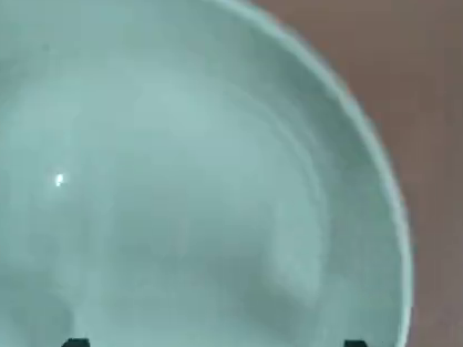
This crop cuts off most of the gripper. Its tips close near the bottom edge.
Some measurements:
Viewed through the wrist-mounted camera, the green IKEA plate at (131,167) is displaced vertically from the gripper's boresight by 6.4 cm up.
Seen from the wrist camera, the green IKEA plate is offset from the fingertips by 3.3 cm to the left.
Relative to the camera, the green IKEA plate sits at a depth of 15.8 cm.
